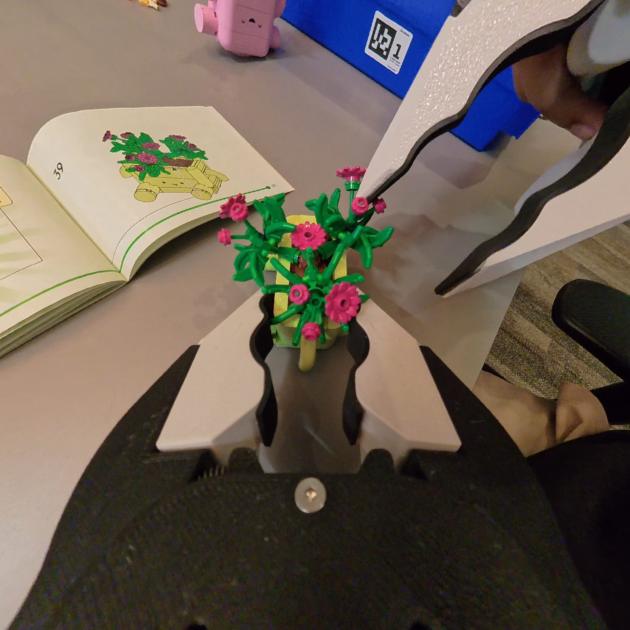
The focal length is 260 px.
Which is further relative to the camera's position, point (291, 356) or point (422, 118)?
point (291, 356)

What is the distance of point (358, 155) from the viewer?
23.3 centimetres

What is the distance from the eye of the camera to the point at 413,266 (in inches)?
7.96

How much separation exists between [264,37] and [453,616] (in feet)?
1.17

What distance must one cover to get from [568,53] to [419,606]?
188 millimetres

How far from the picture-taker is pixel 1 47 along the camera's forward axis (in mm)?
194

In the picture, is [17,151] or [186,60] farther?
[186,60]

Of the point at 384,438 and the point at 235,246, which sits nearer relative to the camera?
the point at 384,438

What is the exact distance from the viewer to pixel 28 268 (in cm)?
13.1

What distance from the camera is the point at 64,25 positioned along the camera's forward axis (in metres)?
0.21

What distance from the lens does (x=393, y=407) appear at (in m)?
0.07

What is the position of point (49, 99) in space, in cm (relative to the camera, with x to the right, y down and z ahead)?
(-18.8, -15.3, 18.7)

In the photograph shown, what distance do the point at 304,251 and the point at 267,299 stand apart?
2.7 centimetres

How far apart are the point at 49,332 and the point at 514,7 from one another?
0.746 ft

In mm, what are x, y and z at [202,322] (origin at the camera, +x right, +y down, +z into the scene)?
(-66, 4, 156)

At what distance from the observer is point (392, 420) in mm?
68

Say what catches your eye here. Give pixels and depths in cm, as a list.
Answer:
- open booklet (136, 191): 15.2 cm
- yellow flower cart (308, 272): 11.0 cm
- grey tabletop (85, 392): 13.2 cm

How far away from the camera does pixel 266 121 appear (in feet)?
0.74
